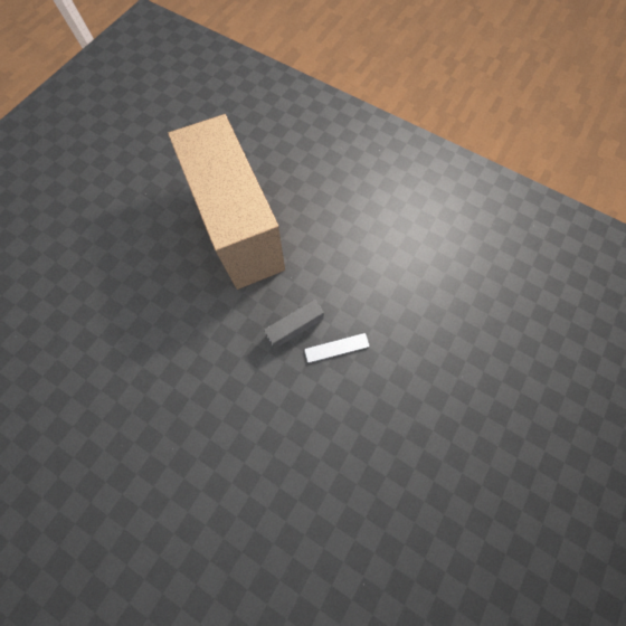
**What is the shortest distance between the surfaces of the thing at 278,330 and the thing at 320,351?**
About 2.3 centimeters

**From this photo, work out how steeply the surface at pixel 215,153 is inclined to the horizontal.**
About 0 deg

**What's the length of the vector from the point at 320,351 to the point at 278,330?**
About 6.4 centimeters

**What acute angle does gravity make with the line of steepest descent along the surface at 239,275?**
About 0 deg

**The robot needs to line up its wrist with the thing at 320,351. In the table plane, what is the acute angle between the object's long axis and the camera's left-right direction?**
About 15 deg

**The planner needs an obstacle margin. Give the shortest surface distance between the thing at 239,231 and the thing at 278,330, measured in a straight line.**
About 7.0 centimeters

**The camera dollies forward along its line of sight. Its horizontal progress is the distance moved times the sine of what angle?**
About 18 deg

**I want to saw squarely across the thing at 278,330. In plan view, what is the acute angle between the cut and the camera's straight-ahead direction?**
About 32 deg

